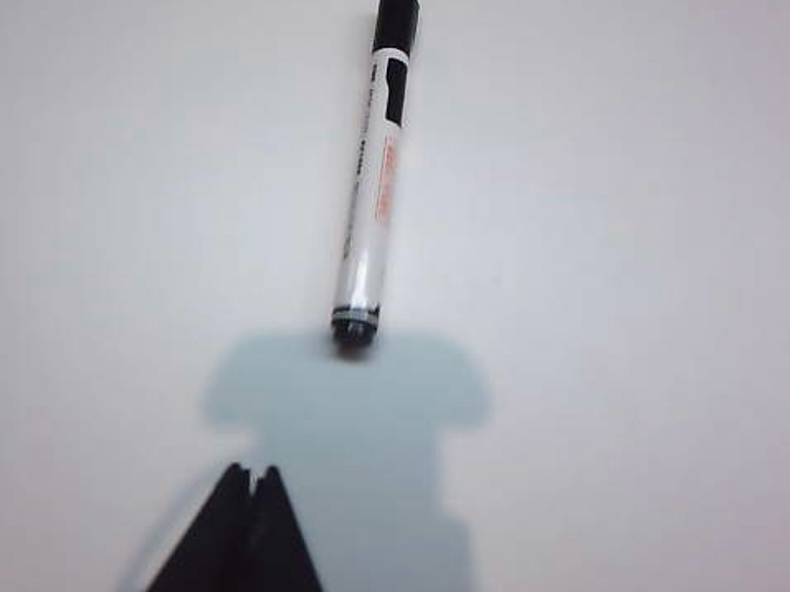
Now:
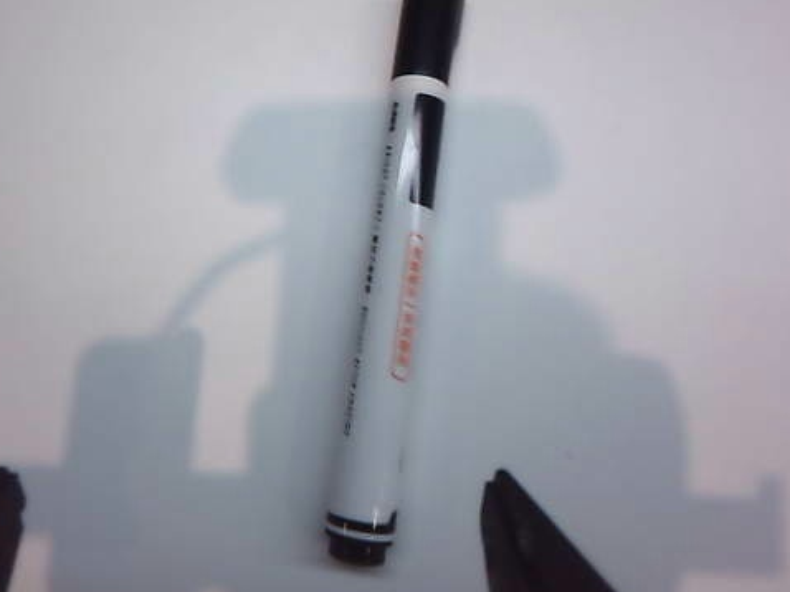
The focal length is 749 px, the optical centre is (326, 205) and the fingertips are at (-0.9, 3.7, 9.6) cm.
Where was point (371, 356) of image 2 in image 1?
[361, 209]
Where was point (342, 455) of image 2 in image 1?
[343, 271]
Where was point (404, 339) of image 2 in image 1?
[383, 200]
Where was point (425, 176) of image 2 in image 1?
[395, 106]
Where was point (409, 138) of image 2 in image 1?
[384, 83]
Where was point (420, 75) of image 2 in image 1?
[391, 48]
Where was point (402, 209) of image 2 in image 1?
[381, 123]
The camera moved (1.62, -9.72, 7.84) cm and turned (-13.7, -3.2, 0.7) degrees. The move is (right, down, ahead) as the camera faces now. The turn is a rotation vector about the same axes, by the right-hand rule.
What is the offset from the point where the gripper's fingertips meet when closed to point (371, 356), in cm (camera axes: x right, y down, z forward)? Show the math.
Match in image 1: (361, 209)
Lens distortion: small
Without the rotation = (361, 209) rotated by (13.7, 3.2, -0.7) degrees = (404, 26)
Disparity in y = 26 - 356 = -330 px
Pixels from centre = 26 - 205 = -179 px
Depth = (focal length × move down - pixels from centre × move ahead) / disparity = (749 × (-9.72) - (-179) × 7.84) / (-330) = (-7280.28 - (-1403.36)) / (-330) = -5876.92 / (-330) = 17.8 cm
Right of the camera = (x - centre x) × depth / focal length = (371 - 326) × 17.8 / 749 = 1.1 cm
Down from the camera = (y - centre y) × depth / focal length = (356 - 205) × 17.8 / 749 = 3.6 cm
From the fingertips = (right, down, depth) - fingertips = (1.1, 3.6, 17.8) - (-0.9, 3.7, 9.6) = (2.0, -0.1, 8.2) cm
If I closed now, would that point be between the fingertips? no
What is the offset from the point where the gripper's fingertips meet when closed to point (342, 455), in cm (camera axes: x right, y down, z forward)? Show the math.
Match in image 1: (343, 271)
Lens distortion: small
Without the rotation = (343, 271) rotated by (13.7, 3.2, -0.7) degrees = (385, 90)
Disparity in y = 90 - 455 = -365 px
Pixels from centre = 90 - 205 = -115 px
Depth = (focal length × move down - pixels from centre × move ahead) / disparity = (749 × (-9.72) - (-115) × 7.84) / (-365) = (-7280.28 - (-901.6)) / (-365) = -6378.68 / (-365) = 17.5 cm
Right of the camera = (x - centre x) × depth / focal length = (342 - 326) × 17.5 / 749 = 0.4 cm
Down from the camera = (y - centre y) × depth / focal length = (455 - 205) × 17.5 / 749 = 5.8 cm
From the fingertips = (right, down, depth) - fingertips = (0.4, 5.8, 17.5) - (-0.9, 3.7, 9.6) = (1.3, 2.1, 7.9) cm
If I closed now, would that point be between the fingertips? no
